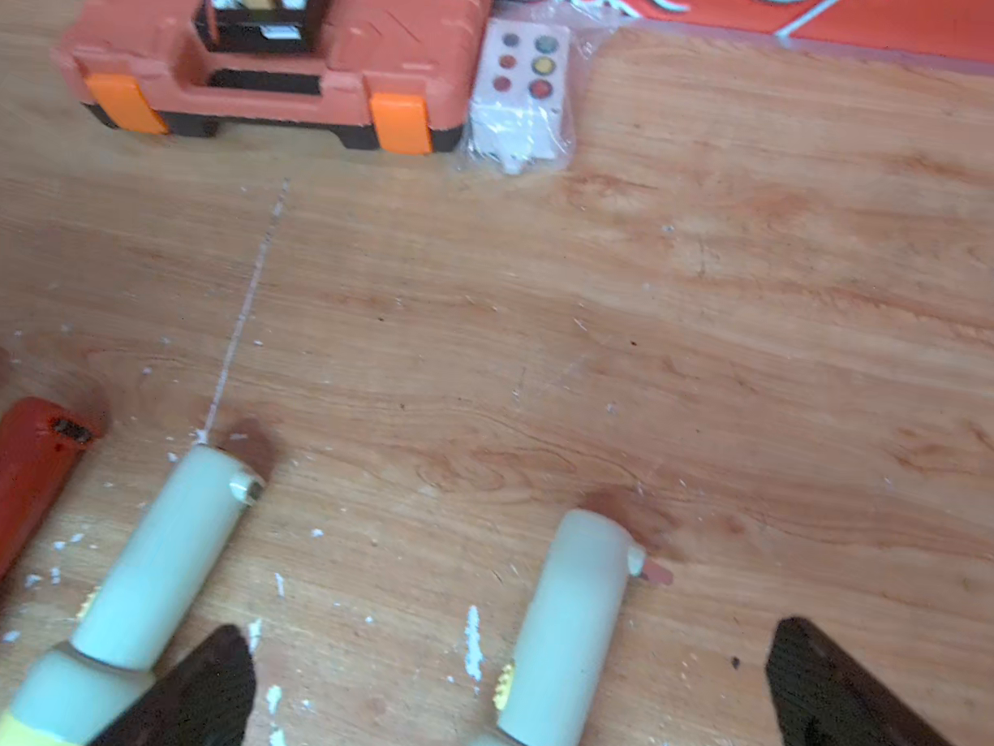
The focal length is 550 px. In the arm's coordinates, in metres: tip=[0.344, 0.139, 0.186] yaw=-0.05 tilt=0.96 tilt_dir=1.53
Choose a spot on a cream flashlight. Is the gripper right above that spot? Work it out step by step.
Cream flashlight: at (559, 659)
Going straight down, the gripper lands at: (522, 654)
Gap right in the image ≈ 0.015 m
Gap up in the image ≈ -0.002 m
Image right, in the arm's axes = (cos(yaw), sin(yaw)) = (cos(-0.05), sin(-0.05)) = (0.999, -0.050)
Image up, in the arm's axes = (-sin(yaw), cos(yaw)) = (0.050, 0.999)
Move = gap right · image right + gap up · image up = 0.015 · (0.999, -0.050) + (-0.002) · (0.050, 0.999) = (0.015, -0.003) m
Target = tip + move = (0.344, 0.139) + (0.015, -0.003) = (0.359, 0.136) m
Distance to move = √(0.015² + (-0.003)²) = 0.015 m
Lined up (within 0.02 m)? 0.015 < 0.02, so yes
